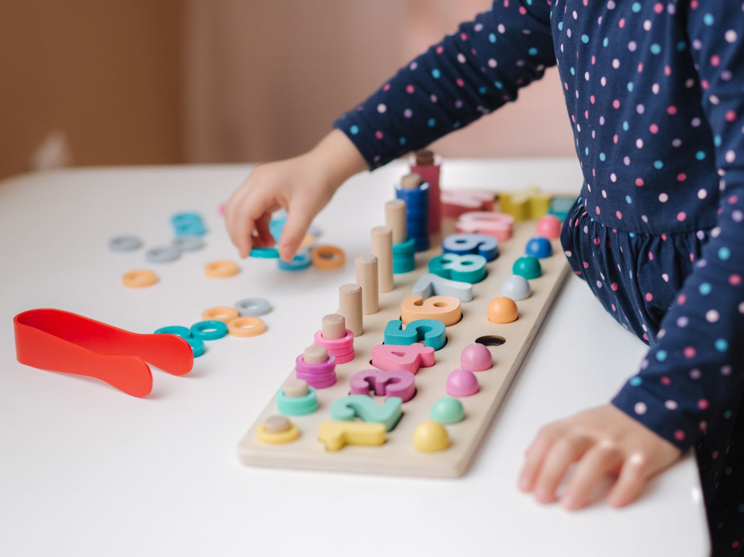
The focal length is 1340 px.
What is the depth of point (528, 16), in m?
1.185
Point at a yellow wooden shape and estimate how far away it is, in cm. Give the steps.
Location: (350, 434)
Endpoints: (319, 434), (384, 434)
Size in pixels = 384 - 319 = 65 px
Physical size: about 4.3 cm
Distance = focal length * physical size / size in pixels = 1340 * 4.3 / 65 = 88.6 cm
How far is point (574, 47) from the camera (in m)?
1.059
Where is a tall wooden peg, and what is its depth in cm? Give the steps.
Location: (383, 255)
Endpoints: (379, 227), (388, 290)
Size in pixels = sqrt((388 - 379)^2 + (290 - 227)^2) = 64 px
Physical size: about 5.5 cm
Distance = focal length * physical size / size in pixels = 1340 * 5.5 / 64 = 115.2 cm
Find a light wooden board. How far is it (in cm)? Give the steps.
Location: (425, 376)
Endpoints: (246, 463), (568, 267)
Size in pixels = sqrt((568 - 246)^2 + (463 - 267)^2) = 377 px
Physical size: about 26.8 cm
Distance = focal length * physical size / size in pixels = 1340 * 26.8 / 377 = 95.3 cm
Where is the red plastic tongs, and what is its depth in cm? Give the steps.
Location: (98, 349)
Endpoints: (14, 334), (192, 368)
Size in pixels = sqrt((192 - 14)^2 + (368 - 334)^2) = 181 px
Physical size: about 13.7 cm
Distance = focal length * physical size / size in pixels = 1340 * 13.7 / 181 = 101.4 cm
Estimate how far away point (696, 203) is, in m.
0.997
